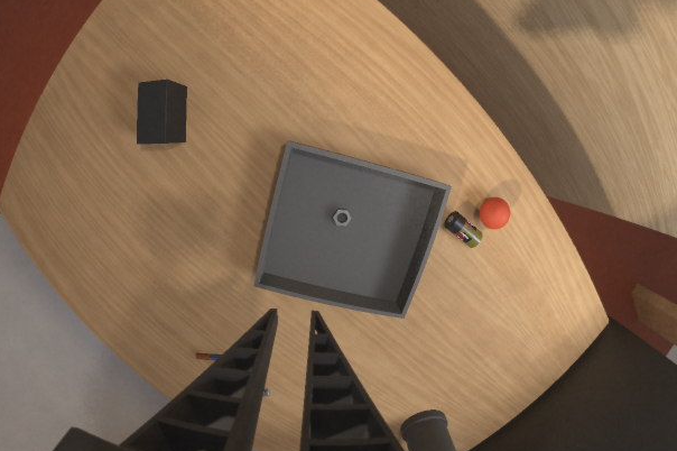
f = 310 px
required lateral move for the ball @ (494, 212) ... Right.
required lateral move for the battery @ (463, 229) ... Right.
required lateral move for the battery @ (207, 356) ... Left.
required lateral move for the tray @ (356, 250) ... Right.
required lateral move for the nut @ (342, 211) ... Right.
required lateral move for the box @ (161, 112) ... Left.
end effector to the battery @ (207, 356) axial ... 210 mm.
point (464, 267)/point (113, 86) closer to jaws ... Point (464, 267).
